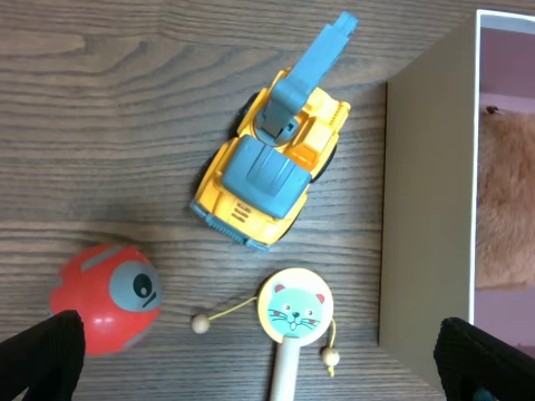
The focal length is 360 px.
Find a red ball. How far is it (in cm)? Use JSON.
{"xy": [108, 289], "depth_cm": 17.8}
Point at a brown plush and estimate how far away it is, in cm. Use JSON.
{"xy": [532, 194], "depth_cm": 18.4}
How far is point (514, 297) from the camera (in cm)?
26.7
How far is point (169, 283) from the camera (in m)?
0.237
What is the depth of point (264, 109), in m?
0.187
